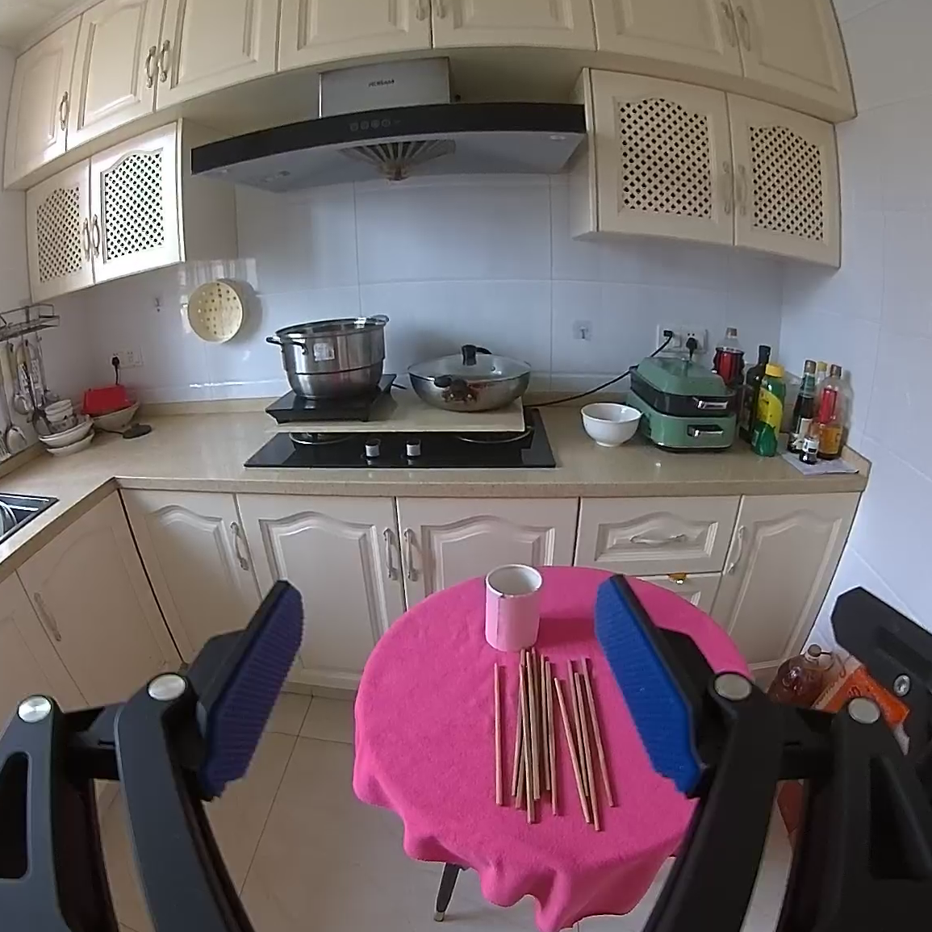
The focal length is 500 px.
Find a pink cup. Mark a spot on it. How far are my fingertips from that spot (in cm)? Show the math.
Where the fingertips would meet: pixel (445, 587), depth ≈ 13.1 cm
Pink cup: pixel (513, 607), depth ≈ 67.0 cm
Ahead = object depth − fingertip depth = 67.0 − 13.1 = 53.9 cm
Right of the fingertips ≈ 9.4 cm
Down from the fingertips ≈ 17.3 cm
Straight-line distance = √(ahead² + right² + down²) = √(53.9² + 9.4² + 17.3²) = 57.4 cm
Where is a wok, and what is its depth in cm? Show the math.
Position in the image: (471, 383)
Edges: (407, 374), (528, 382)
Span in pixels = √((528 − 407)² + (382 − 374)²) = 121 px
Real span ≈ 30.5 cm
Distance from the camera = focal length × real span / span in pixels = 500 × 30.5 / 121 = 126.0 cm
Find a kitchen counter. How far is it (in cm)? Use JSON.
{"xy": [185, 444], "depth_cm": 137.3}
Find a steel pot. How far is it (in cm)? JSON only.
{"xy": [334, 359], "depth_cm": 120.1}
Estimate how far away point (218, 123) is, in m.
1.115
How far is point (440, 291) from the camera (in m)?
1.478
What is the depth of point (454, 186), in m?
1.347
